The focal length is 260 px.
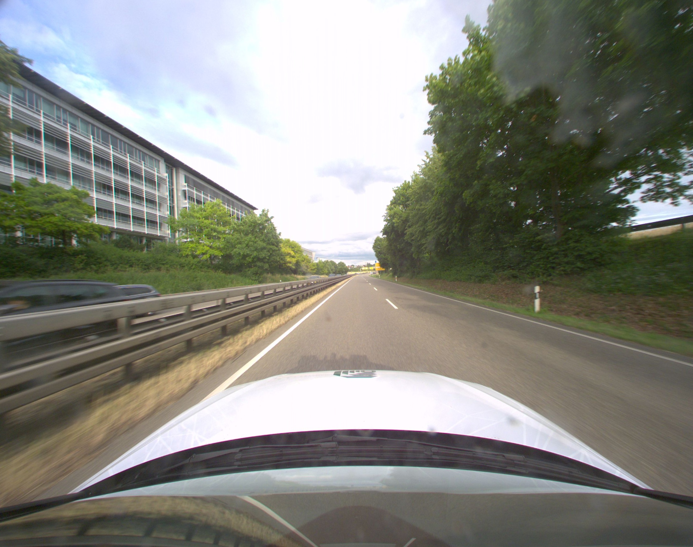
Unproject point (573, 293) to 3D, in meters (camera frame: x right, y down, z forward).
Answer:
(10.07, 0.96, 11.75)

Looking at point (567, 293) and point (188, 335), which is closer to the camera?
point (188, 335)

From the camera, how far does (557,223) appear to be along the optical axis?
13316 mm

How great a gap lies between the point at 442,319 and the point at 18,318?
846cm

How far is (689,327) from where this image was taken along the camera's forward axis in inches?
274

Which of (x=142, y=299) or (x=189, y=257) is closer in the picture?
(x=142, y=299)

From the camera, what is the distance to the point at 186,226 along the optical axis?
141 feet

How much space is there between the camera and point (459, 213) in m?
22.4

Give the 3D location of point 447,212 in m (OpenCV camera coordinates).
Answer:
(8.73, -5.34, 23.48)

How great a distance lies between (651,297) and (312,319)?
1149 cm

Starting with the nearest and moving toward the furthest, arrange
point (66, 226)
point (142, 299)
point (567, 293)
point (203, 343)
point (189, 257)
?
point (142, 299) < point (203, 343) < point (567, 293) < point (66, 226) < point (189, 257)

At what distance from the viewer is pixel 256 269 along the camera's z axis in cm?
4019

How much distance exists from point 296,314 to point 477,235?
56.2 feet

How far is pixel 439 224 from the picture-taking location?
27144mm

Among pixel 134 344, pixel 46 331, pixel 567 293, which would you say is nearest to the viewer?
pixel 46 331

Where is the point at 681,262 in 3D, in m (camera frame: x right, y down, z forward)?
(11.52, -0.34, 9.04)

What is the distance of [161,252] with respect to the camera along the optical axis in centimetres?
3241

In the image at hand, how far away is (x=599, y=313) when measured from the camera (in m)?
9.68

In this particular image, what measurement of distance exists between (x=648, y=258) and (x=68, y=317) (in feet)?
55.0

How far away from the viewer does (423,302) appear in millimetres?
12905

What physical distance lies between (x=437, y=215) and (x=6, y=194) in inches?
1108

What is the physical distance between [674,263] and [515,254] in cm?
788

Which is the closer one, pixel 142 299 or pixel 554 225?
pixel 142 299
